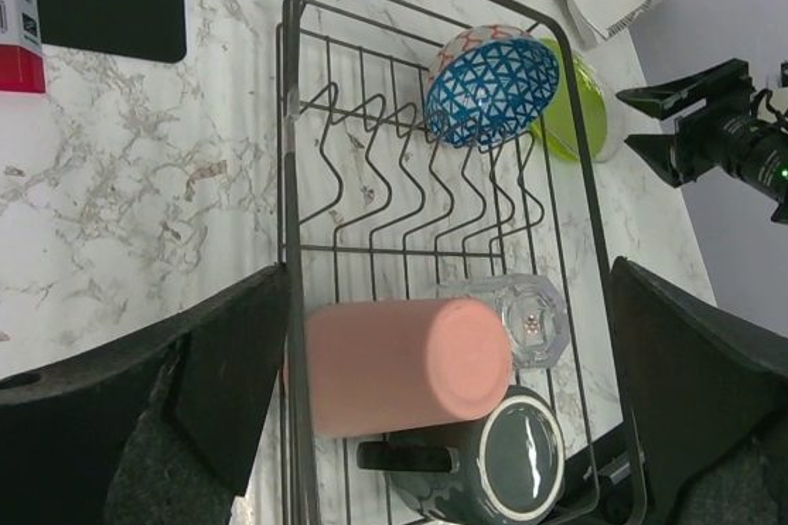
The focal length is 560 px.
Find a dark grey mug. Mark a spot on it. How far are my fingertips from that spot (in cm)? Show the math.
Where the fingertips would meet: pixel (448, 276), depth ≈ 14.9 cm
Dark grey mug: pixel (490, 473), depth ≈ 32.1 cm
Ahead = object depth - fingertip depth = 32.1 - 14.9 = 17.2 cm
Right of the fingertips ≈ 2.2 cm
Down from the fingertips ≈ 13.6 cm
Distance = √(ahead² + right² + down²) = √(17.2² + 2.2² + 13.6²) = 22.0 cm
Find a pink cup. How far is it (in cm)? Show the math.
Location: (398, 364)
Opposite edges: (405, 300), (415, 428)
Span in pixels = √((415 - 405)² + (428 - 300)²) = 128 px
Real span ≈ 6.6 cm
Depth = focal length · real span / span in pixels = 560 · 6.6 / 128 = 28.9 cm
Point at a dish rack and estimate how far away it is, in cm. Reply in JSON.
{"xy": [392, 211], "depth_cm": 46.2}
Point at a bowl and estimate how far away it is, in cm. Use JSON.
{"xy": [493, 77], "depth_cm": 45.6}
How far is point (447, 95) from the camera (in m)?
0.444
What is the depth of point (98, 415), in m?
0.070
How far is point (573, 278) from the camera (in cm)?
58.5
